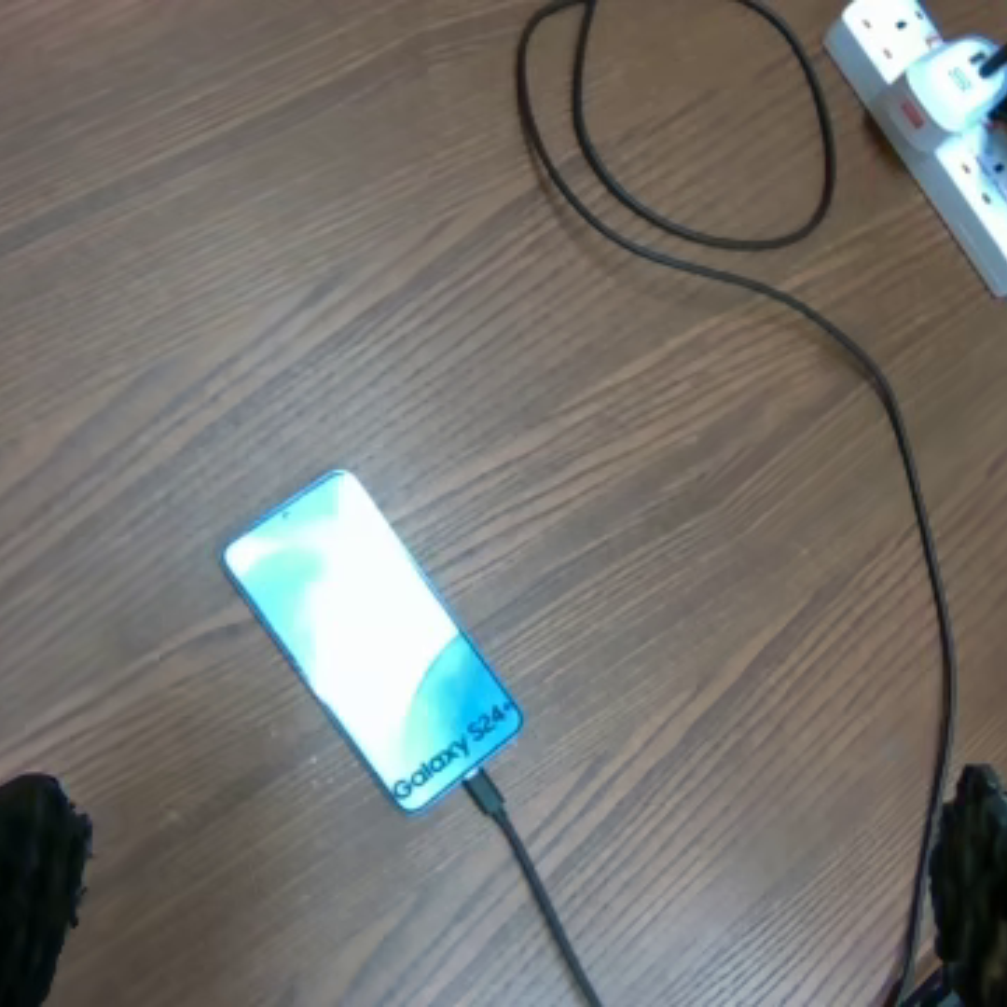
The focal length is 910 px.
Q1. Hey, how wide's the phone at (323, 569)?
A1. 7.5 centimetres.

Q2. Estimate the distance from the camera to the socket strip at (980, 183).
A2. 55.9 centimetres.

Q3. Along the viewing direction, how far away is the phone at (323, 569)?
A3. 44.3 centimetres.

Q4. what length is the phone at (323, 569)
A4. 15.8 centimetres.

